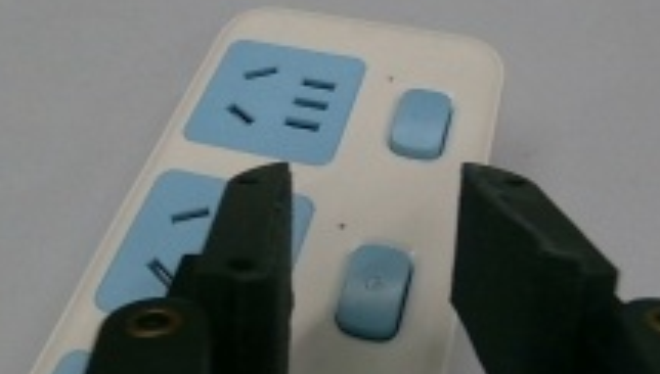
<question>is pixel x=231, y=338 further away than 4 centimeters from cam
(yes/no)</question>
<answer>Yes</answer>
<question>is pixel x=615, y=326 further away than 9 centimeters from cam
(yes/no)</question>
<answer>No</answer>
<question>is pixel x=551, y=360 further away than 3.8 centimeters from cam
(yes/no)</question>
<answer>Yes</answer>
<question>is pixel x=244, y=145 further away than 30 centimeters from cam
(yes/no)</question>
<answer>No</answer>
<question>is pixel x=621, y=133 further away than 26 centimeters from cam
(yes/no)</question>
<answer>No</answer>
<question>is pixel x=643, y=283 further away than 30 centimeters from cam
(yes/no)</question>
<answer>No</answer>
